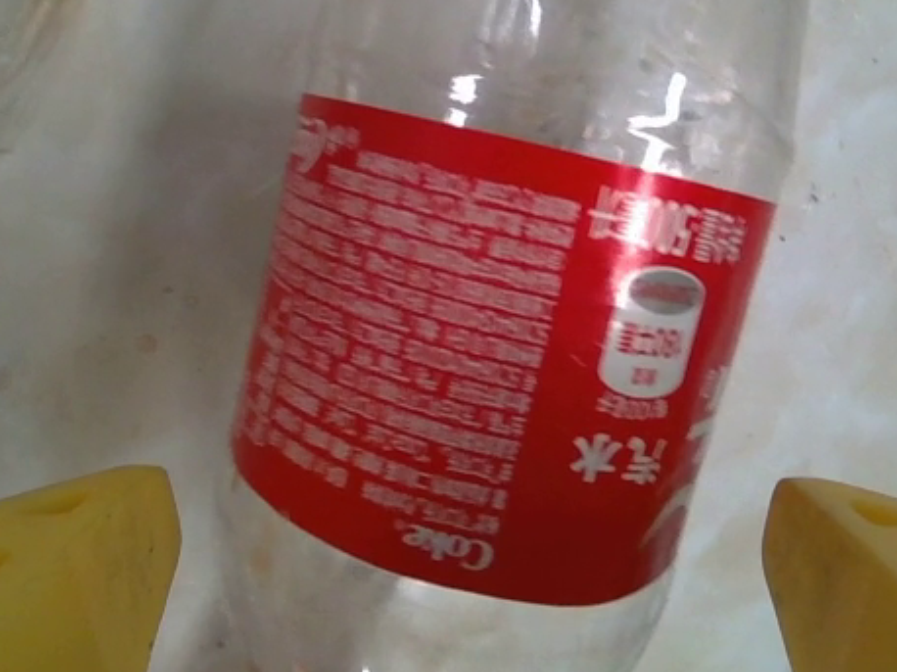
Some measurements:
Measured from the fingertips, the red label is 1.3 inches away.
